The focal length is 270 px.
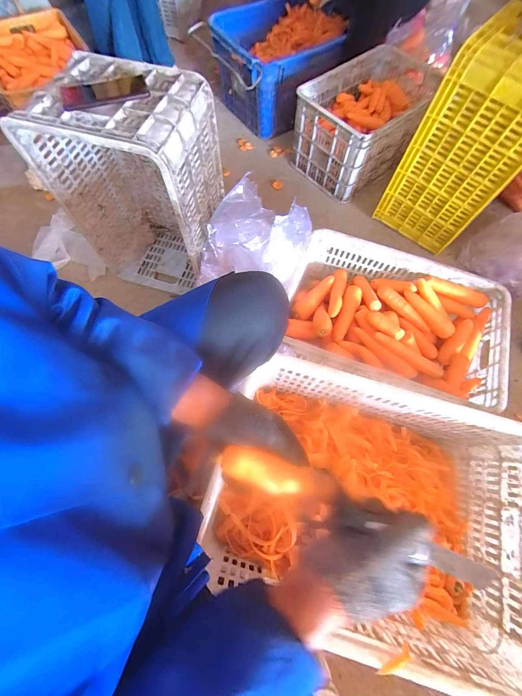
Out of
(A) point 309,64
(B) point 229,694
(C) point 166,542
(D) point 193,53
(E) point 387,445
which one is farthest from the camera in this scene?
(D) point 193,53

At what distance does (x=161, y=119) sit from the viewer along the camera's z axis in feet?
1.855

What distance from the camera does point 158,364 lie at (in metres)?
0.326

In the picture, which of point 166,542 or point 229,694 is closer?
point 229,694

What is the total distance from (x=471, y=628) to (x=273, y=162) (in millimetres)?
1629

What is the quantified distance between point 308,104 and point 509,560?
1412mm

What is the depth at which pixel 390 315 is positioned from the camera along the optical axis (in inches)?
29.10

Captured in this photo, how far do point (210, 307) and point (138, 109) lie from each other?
0.502 metres

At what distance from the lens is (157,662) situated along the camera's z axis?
229mm

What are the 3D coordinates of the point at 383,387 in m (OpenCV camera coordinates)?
(0.242, 0.078, 0.542)

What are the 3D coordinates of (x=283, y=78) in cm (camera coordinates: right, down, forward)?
(8.9, -106.1, 108.0)

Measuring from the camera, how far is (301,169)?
120.8 centimetres

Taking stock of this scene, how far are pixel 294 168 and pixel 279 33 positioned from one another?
1.990 feet

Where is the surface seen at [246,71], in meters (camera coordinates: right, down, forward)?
(-0.055, -1.091, 1.083)

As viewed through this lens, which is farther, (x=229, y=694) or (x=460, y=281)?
(x=460, y=281)

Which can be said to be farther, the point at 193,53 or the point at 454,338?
the point at 193,53

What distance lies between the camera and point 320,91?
1.046 meters

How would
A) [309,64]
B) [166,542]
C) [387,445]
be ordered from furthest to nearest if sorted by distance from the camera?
[309,64] → [387,445] → [166,542]

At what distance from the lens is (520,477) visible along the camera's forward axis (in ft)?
1.864

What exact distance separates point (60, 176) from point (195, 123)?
371 millimetres

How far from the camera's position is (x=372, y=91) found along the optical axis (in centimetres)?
112.9

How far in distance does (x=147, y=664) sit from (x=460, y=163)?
1215 mm

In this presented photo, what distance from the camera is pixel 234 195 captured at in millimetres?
708
